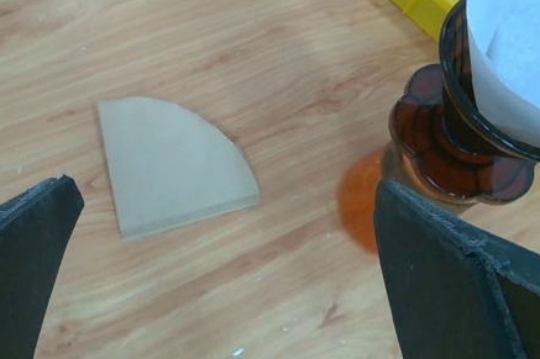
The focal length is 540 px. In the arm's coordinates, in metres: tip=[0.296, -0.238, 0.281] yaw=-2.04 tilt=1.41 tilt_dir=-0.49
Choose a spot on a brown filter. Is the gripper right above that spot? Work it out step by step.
Brown filter: at (172, 168)
Spot straight below the gripper: (187, 338)
Gap right in the image ≈ -0.017 m
Gap up in the image ≈ 0.126 m
Image right, in the arm's axes = (cos(yaw), sin(yaw)) = (cos(-2.04), sin(-2.04)) = (-0.452, -0.892)
Image up, in the arm's axes = (-sin(yaw), cos(yaw)) = (0.892, -0.452)
Move = gap right × image right + gap up × image up = -0.017 × (-0.452, -0.892) + 0.126 × (0.892, -0.452) = (0.120, -0.042) m
New position = tip + move = (0.296, -0.238) + (0.120, -0.042) = (0.416, -0.280) m
Length of the move = √(0.120² + (-0.042)²) = 0.127 m
Lined up (within 0.02 m)? 0.127 ≥ 0.02, so no
